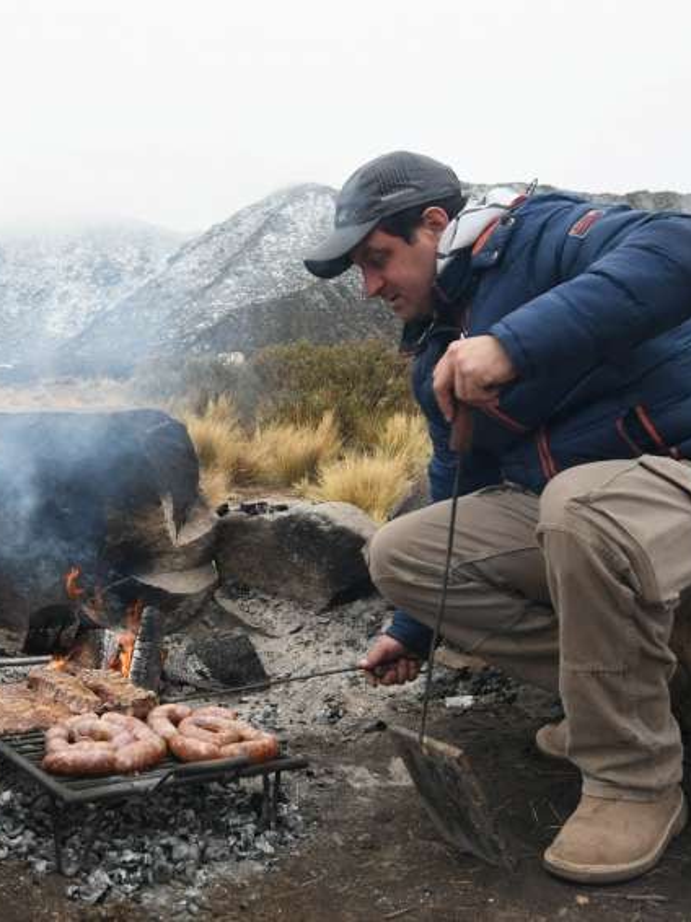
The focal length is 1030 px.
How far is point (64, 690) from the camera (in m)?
3.842
